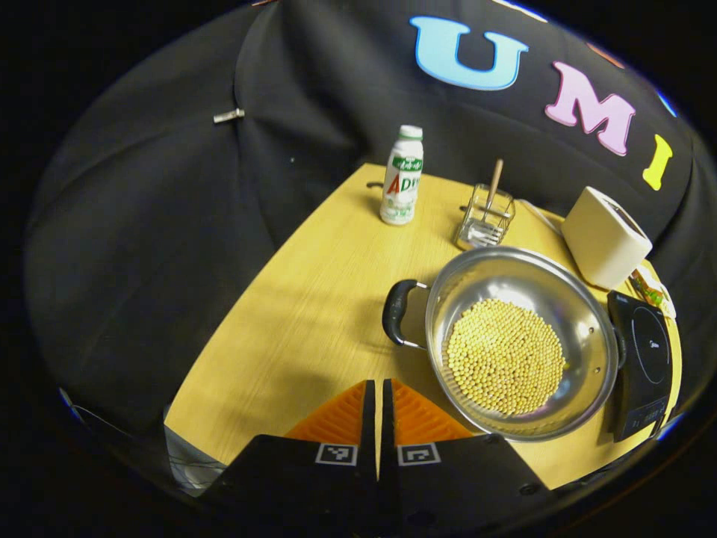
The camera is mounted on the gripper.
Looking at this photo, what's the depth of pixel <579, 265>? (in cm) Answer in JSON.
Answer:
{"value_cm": 36}
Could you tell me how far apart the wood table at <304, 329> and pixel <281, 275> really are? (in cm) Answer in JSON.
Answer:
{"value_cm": 10}
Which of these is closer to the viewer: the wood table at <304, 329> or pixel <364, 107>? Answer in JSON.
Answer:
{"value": "wood table at <304, 329>"}
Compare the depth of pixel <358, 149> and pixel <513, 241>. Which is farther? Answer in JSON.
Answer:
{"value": "pixel <358, 149>"}
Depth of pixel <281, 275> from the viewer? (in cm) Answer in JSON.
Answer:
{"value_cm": 32}
